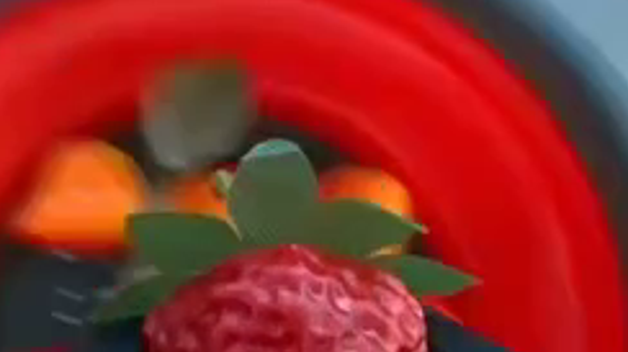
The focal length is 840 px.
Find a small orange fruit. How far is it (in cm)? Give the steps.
Pixel: (88, 191)
Edges: (60, 246), (111, 145)
Apparent size = √((111 − 60)² + (246 − 145)²) = 113 px
Actual size ≈ 3.0 cm
Depth = focal length × actual size ÷ apparent size = 840 × 3.0 ÷ 113 = 22.3 cm
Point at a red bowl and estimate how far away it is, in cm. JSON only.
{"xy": [379, 73], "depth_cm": 22.5}
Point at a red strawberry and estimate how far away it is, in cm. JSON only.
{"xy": [286, 332], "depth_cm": 8.8}
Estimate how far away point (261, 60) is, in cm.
22.8
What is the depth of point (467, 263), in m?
0.231
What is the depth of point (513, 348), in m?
0.217
